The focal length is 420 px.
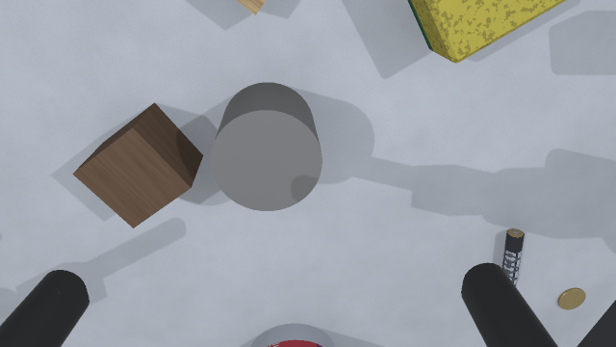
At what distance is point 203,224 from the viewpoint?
0.259 m

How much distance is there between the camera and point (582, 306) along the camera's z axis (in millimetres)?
315

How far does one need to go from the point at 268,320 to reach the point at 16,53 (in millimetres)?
221

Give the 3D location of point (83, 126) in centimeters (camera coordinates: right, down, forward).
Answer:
(-12.2, -2.5, 22.6)

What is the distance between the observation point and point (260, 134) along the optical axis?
18.5 centimetres

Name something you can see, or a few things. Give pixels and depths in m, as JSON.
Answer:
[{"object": "coin", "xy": [571, 298], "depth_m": 0.307}, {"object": "battery", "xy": [513, 253], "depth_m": 0.274}, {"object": "cylinder", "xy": [267, 148], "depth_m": 0.188}, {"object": "cube", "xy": [141, 167], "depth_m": 0.197}]

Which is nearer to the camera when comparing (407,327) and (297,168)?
(297,168)

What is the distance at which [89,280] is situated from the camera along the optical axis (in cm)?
27.2

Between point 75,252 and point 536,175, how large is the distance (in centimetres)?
29.2

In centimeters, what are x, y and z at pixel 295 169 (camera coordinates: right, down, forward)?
(-0.6, -0.2, 19.3)

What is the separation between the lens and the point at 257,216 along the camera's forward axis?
0.259 m

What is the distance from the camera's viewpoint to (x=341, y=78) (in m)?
0.224

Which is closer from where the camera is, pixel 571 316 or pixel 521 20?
pixel 521 20

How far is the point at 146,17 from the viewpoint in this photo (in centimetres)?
20.4

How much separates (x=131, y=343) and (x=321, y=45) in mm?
246

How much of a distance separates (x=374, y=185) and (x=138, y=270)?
16.2cm

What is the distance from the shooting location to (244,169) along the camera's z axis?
19.2 cm

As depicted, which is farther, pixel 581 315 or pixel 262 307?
pixel 581 315
